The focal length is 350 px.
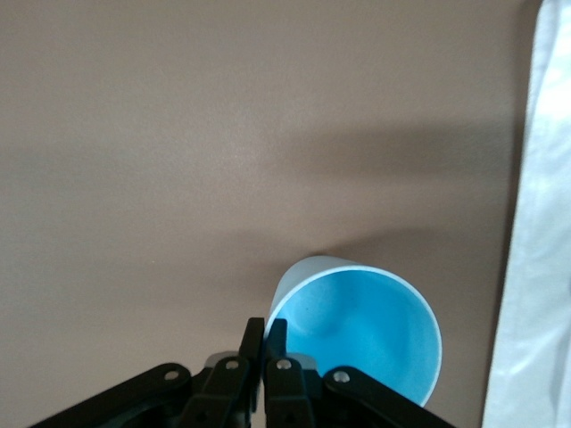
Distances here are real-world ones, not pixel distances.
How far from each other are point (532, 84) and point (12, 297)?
386 millimetres

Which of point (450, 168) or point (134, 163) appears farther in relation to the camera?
point (134, 163)

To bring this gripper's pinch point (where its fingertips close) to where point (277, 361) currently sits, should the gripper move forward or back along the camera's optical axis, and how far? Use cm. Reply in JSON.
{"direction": "back", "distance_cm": 4.5}

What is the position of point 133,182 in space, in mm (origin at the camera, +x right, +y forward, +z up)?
(-107, 238, 25)

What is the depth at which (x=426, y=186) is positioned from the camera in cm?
21.5

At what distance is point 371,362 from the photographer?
0.191 metres

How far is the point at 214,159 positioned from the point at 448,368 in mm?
213

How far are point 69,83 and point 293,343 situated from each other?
0.228 m

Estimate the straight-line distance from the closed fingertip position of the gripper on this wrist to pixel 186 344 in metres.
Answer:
0.118

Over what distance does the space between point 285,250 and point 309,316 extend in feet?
0.155

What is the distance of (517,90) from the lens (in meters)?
0.199

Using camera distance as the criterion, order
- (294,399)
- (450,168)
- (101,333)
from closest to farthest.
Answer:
(294,399)
(450,168)
(101,333)

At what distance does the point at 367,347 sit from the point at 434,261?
7.1cm

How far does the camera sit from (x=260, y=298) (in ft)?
0.797

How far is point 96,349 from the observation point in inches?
10.54

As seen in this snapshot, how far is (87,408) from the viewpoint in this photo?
0.094 m

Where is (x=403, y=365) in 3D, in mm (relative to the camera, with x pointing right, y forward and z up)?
(58, 173, -74)

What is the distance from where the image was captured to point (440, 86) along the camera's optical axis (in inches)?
8.01

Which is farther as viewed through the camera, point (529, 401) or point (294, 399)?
point (529, 401)

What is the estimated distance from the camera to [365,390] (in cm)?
10.3

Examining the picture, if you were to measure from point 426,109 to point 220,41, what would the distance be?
13.3 cm

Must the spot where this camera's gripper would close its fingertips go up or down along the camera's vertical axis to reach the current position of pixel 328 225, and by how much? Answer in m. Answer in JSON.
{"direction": "up", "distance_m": 0.057}

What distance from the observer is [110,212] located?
0.801ft

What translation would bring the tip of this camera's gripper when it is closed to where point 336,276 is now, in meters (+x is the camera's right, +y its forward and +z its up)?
(0.042, 0.062, 0.024)

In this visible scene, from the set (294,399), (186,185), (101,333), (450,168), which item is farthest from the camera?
(101,333)

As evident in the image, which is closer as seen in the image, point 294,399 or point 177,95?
point 294,399

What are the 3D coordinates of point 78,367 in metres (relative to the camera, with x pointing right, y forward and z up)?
(-0.168, 0.273, -0.120)
